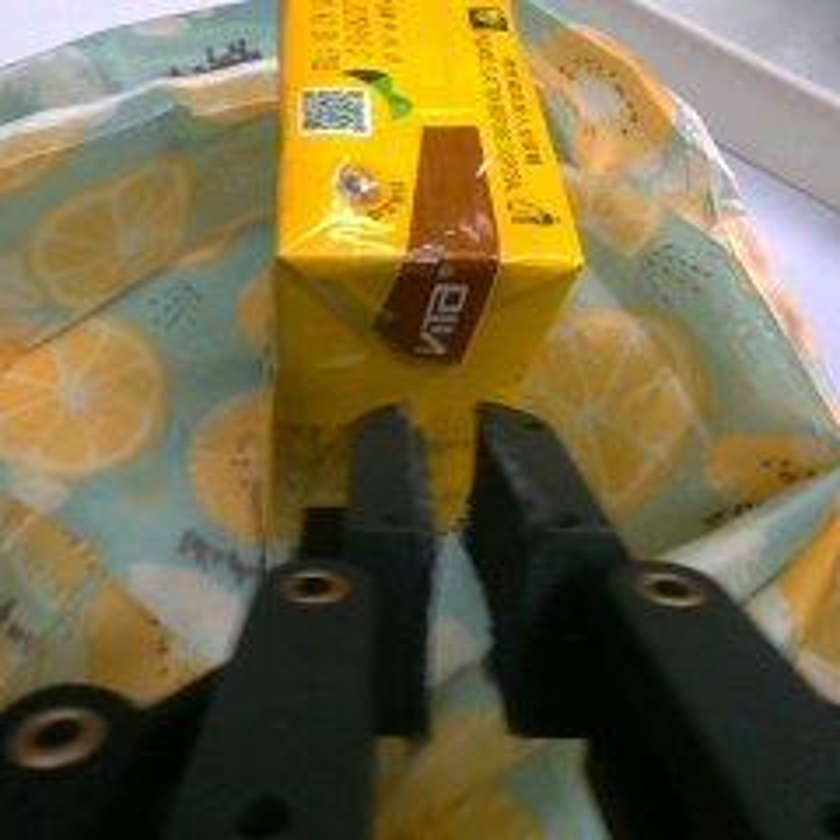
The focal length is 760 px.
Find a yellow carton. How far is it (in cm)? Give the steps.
Location: (425, 243)
Endpoints: (278, 266), (572, 275)
Size in the image = √((572 - 278)² + (275 - 266)²) = 294 px
Physical size ≈ 3.7 cm
Distance from the camera = focal length × physical size / size in the image = 760 × 3.7 / 294 = 9.6 cm
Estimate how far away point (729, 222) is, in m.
0.214
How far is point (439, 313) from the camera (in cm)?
10.3
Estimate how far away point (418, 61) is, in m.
0.114
